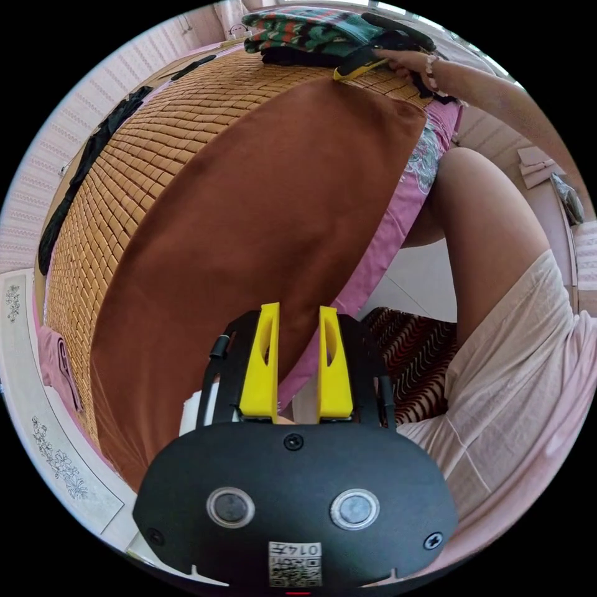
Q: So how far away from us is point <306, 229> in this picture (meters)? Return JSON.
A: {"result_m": 0.177}
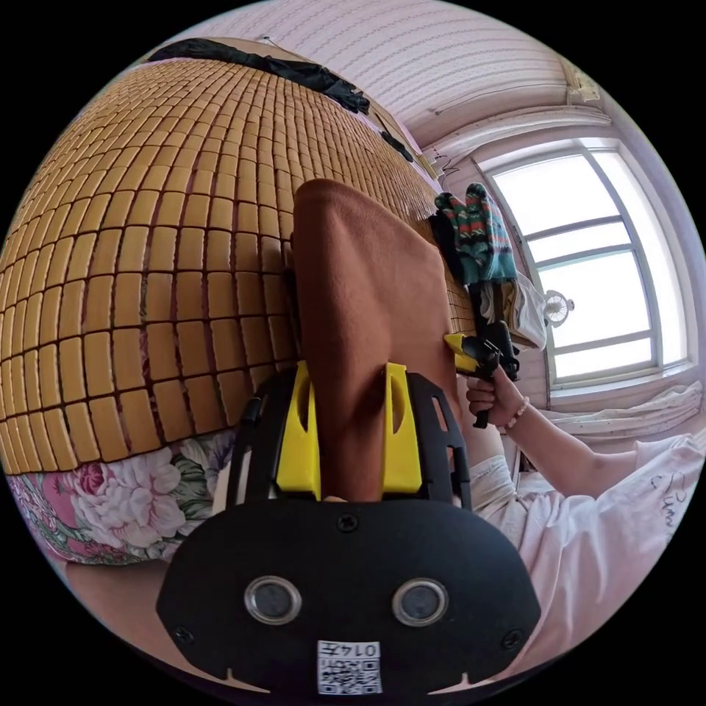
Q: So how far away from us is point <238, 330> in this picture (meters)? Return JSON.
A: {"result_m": 0.147}
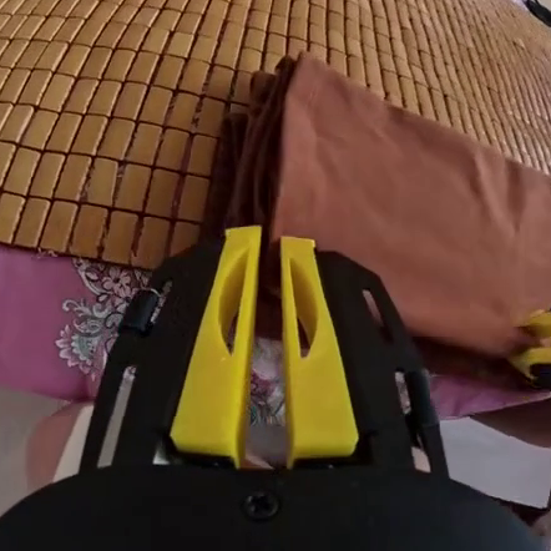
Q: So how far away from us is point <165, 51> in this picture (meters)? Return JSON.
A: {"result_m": 0.283}
